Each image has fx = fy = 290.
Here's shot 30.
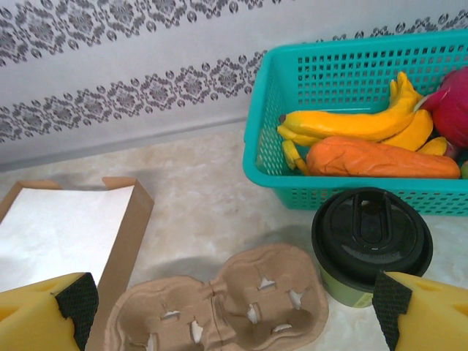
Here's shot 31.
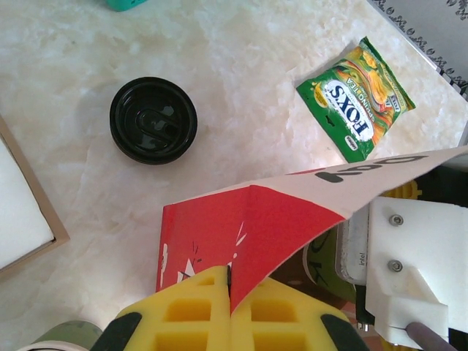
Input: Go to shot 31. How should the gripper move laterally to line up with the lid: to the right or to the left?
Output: Left.
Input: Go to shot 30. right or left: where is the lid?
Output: Right.
